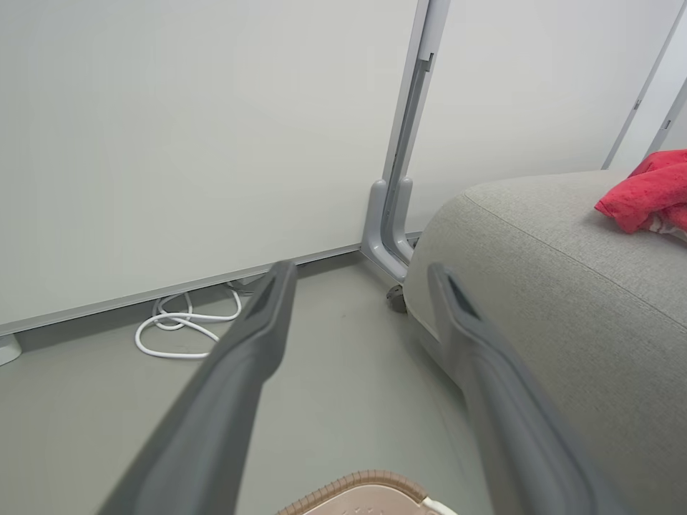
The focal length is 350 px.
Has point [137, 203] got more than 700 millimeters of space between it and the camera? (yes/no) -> no
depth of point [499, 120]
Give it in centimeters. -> 84.8 centimeters
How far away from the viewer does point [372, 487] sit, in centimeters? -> 33.2 centimeters
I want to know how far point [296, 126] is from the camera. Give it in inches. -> 23.3 inches
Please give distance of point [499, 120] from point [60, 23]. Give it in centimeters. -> 85.4 centimeters
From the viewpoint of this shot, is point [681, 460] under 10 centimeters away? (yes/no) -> no
